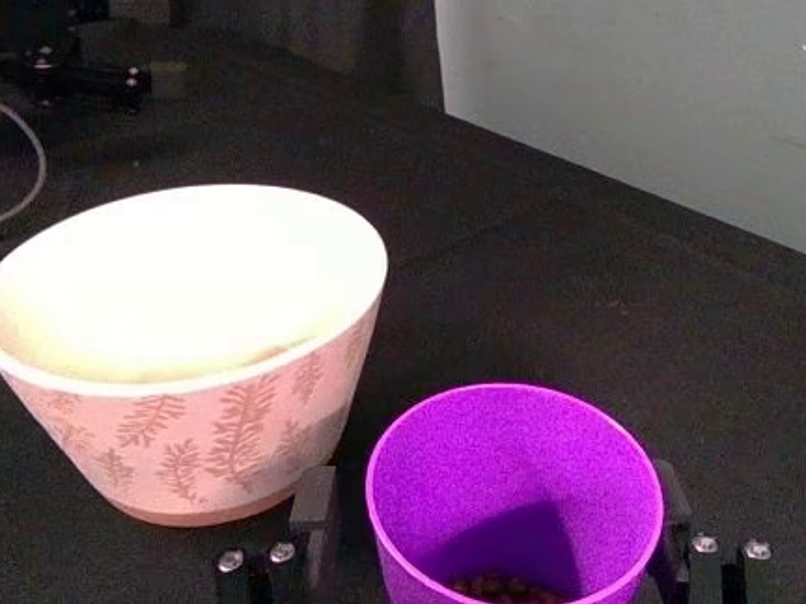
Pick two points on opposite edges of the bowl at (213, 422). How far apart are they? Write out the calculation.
Real size ≈ 12.9 cm
Opposite edges: (61, 449), (348, 207)
Apparent size = √((348 - 61)² + (449 - 207)²) = 375 px
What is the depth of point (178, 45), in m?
0.805
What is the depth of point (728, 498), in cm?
26.0
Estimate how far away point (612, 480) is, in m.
0.157
